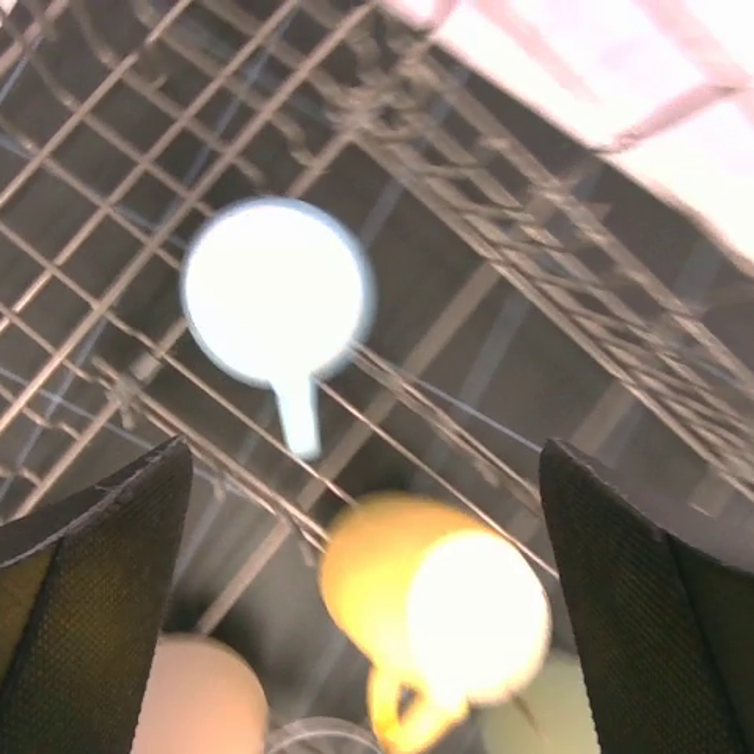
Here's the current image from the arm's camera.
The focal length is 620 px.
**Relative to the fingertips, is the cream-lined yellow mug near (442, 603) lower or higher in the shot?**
lower

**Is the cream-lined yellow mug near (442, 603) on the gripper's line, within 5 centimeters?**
no

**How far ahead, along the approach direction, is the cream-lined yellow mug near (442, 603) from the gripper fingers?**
5 millimeters

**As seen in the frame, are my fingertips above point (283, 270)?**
no

